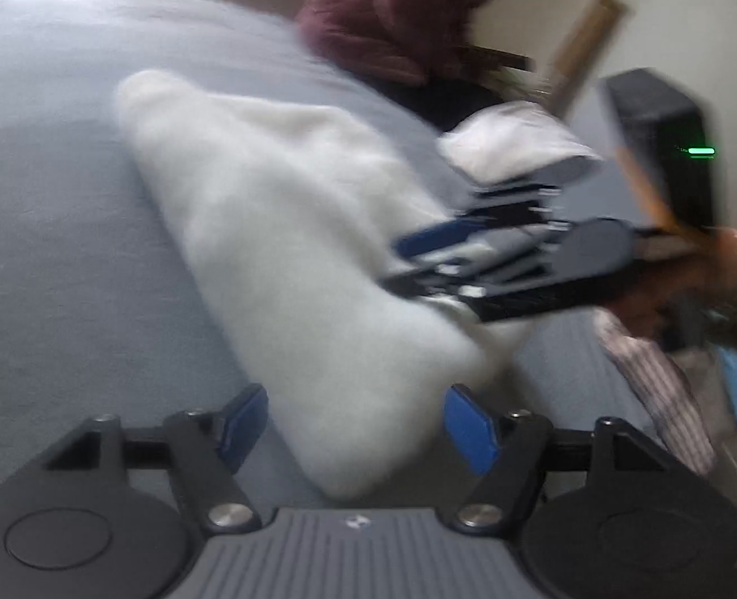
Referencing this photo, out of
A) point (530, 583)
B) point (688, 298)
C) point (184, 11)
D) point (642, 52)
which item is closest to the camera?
point (530, 583)

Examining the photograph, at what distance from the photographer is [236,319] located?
0.614 feet

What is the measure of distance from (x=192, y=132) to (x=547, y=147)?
584 millimetres

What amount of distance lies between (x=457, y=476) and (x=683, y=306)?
16.2 cm

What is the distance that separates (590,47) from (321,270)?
1938 mm

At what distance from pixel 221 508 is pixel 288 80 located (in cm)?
61.2

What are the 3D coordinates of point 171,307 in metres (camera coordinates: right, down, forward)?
(-0.099, 0.004, 0.196)

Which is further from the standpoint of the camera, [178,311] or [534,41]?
[534,41]

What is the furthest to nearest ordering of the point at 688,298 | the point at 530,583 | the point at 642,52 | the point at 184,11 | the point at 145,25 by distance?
the point at 642,52, the point at 184,11, the point at 145,25, the point at 688,298, the point at 530,583

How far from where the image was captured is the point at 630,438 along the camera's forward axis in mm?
80

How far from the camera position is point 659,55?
4.164 ft

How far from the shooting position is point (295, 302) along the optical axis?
190 mm

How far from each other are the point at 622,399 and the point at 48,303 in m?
0.523

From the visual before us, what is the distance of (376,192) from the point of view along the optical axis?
0.919 ft

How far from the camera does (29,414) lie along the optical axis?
4.76 inches

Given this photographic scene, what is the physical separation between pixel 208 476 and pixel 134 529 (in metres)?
0.021

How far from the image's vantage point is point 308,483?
0.565 feet

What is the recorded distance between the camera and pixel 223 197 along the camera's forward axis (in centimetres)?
19.2

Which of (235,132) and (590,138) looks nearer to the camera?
(235,132)

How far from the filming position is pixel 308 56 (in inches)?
28.78

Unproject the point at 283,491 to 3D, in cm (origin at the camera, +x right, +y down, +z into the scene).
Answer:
(-3.6, 8.2, 16.5)

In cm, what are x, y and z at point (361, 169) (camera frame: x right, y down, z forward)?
(-0.5, -9.3, 29.3)

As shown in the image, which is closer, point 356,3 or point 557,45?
point 356,3
